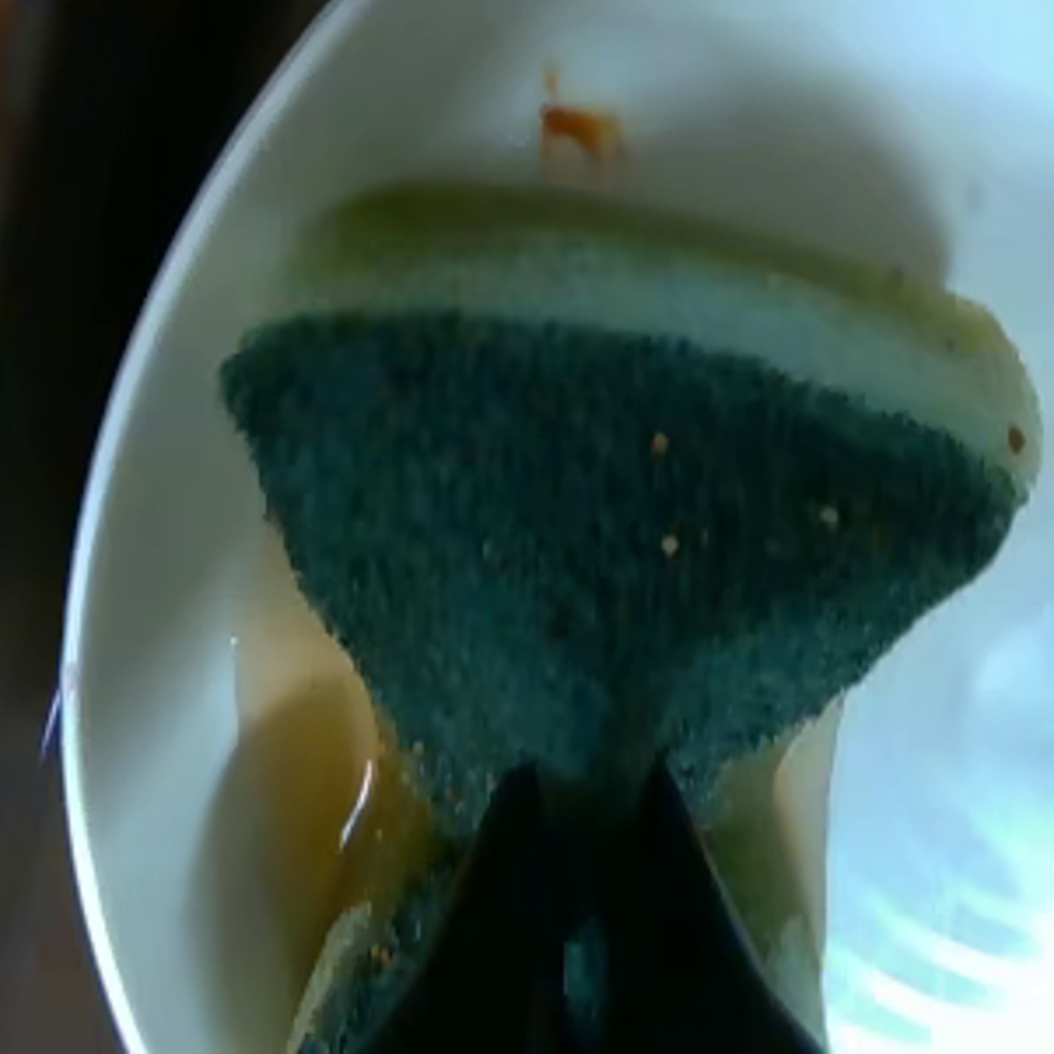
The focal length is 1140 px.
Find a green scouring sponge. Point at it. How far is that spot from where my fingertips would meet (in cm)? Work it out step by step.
Where the fingertips would meet: pixel (585, 827), depth ≈ 9.5 cm
Green scouring sponge: pixel (646, 442), depth ≈ 8.5 cm
Ahead = object depth - fingertip depth = 8.5 - 9.5 = -1.0 cm
Right of the fingertips ≈ 0.5 cm
Down from the fingertips ≈ -3.2 cm
Straight-line distance = √(ahead² + right² + down²) = √((-1.0)² + 0.5² + (-3.2)²) = 3.4 cm
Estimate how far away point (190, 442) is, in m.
0.100
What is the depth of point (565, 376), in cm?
8.6
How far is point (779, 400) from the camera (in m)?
0.088
